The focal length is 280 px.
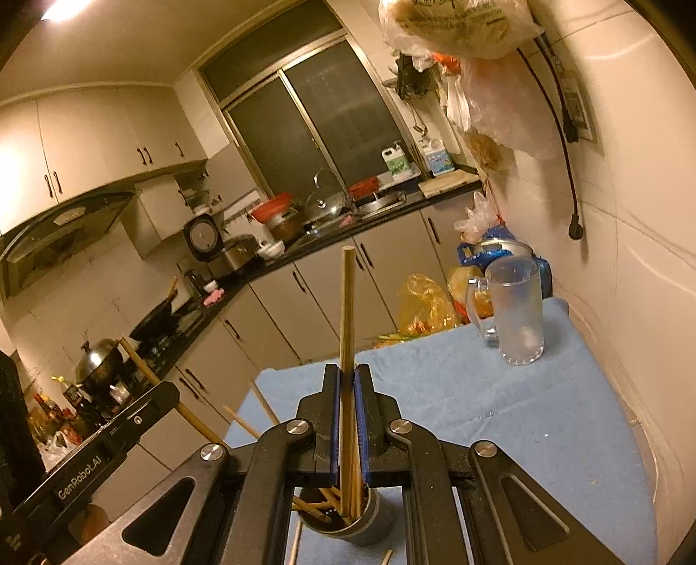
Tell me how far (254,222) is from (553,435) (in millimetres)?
2092

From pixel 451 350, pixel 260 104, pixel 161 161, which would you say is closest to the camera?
pixel 451 350

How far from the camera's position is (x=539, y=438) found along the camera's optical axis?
0.23 meters

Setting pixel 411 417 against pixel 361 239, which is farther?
pixel 361 239

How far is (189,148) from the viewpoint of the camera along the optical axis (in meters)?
1.61

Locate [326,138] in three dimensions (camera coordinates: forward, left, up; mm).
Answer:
(1737, 143, 1007)

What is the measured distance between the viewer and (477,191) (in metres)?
1.12

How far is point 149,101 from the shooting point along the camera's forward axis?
1259 millimetres

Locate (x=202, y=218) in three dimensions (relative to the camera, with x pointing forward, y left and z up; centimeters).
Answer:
(161.4, 96.0, 43.6)

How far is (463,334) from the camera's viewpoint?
18.52 inches

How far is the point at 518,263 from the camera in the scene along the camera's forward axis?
1.096 ft

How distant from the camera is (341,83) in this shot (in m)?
1.54

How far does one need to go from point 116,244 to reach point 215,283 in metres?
0.74

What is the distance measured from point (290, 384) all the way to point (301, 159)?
5.527 feet

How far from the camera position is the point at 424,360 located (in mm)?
462

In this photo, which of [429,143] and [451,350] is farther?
[429,143]

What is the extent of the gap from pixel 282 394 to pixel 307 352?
4.209 ft

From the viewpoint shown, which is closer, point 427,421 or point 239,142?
point 427,421

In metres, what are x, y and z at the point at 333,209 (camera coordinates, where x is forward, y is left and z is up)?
(1.883, 0.100, 0.511)

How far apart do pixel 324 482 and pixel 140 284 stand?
1.83 meters

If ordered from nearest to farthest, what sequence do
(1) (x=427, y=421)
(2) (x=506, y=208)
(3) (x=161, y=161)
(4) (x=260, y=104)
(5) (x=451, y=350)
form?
(1) (x=427, y=421)
(5) (x=451, y=350)
(2) (x=506, y=208)
(3) (x=161, y=161)
(4) (x=260, y=104)

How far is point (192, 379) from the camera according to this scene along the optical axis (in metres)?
1.02

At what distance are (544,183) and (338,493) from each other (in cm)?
73.4
